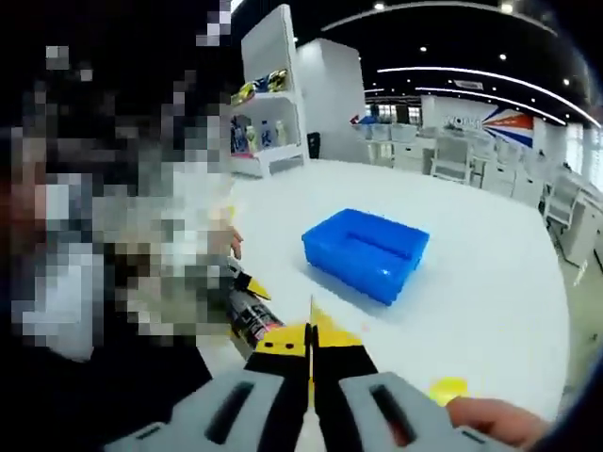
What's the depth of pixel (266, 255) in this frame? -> 49.9 centimetres
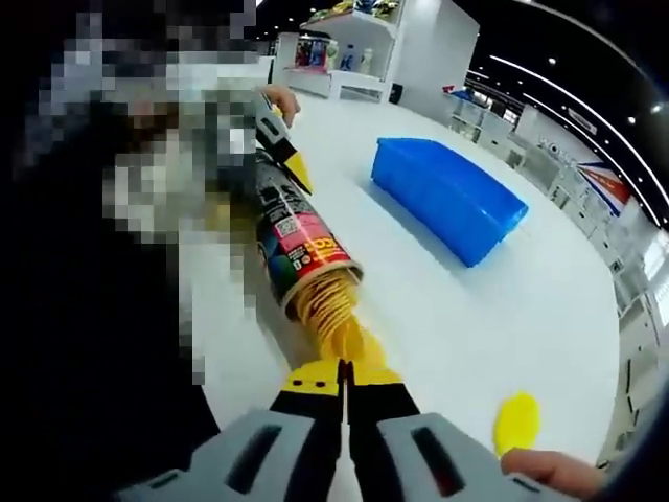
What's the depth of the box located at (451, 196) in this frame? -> 23.7 centimetres
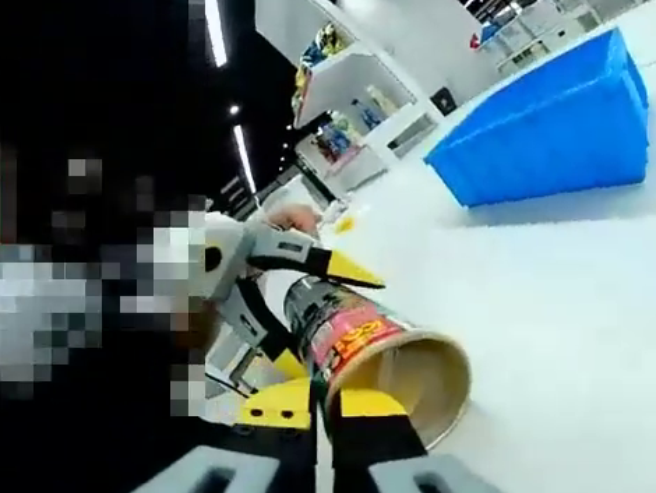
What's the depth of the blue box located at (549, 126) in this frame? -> 14.4 centimetres
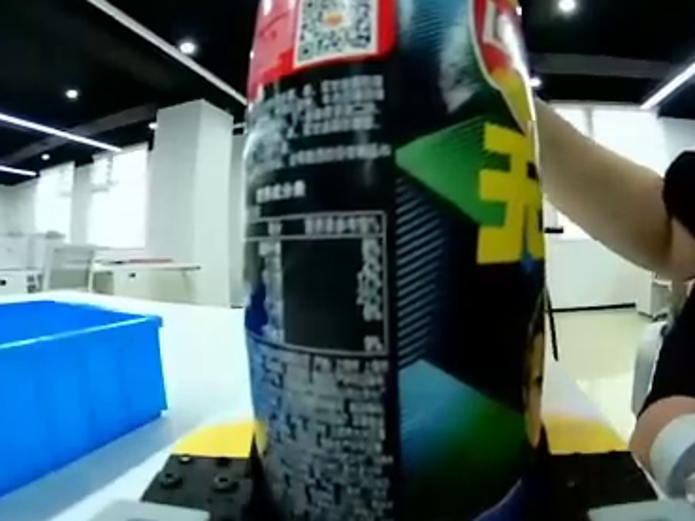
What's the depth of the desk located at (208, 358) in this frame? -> 42.6 centimetres
